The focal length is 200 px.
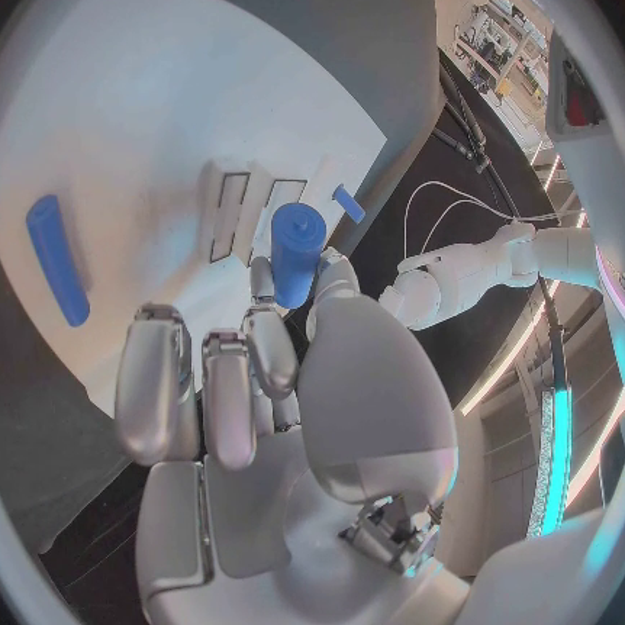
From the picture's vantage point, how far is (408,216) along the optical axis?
0.60 meters

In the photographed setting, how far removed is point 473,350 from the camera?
81.2 cm

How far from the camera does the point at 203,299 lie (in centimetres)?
16.6

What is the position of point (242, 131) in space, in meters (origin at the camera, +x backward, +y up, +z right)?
(-0.089, 0.083, -0.039)

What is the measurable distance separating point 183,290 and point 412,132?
48.0cm

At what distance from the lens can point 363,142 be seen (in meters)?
0.20

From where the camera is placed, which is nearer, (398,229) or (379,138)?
(379,138)

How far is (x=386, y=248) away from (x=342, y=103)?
597 millimetres

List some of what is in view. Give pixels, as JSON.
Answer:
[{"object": "loose blue bar", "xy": [58, 257]}]

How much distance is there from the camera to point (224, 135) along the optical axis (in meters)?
0.08

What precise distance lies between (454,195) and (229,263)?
717mm

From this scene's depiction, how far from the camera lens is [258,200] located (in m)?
0.12

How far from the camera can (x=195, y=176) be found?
0.280 feet

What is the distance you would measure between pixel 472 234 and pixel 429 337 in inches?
18.71

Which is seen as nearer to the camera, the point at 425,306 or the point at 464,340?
the point at 425,306

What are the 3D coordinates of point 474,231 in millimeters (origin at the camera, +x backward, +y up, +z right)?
(-526, 226, 569)

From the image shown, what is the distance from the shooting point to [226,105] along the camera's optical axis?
71 mm

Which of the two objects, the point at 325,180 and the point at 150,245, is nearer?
the point at 150,245
